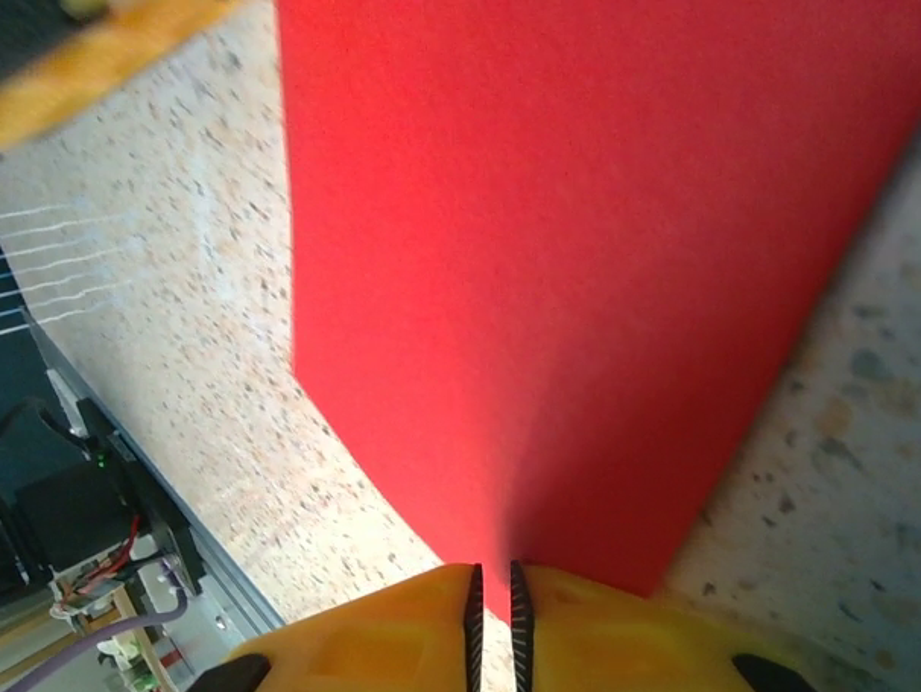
<question>If I'm looking through this camera, how far away is the red sheet at (579, 213)?</question>
<answer>6.9cm</answer>
<question>Could you tell me the side and height adjustment to line the gripper up with the red sheet at (579, 213)?</question>
<answer>0.9cm right; 5.8cm up</answer>
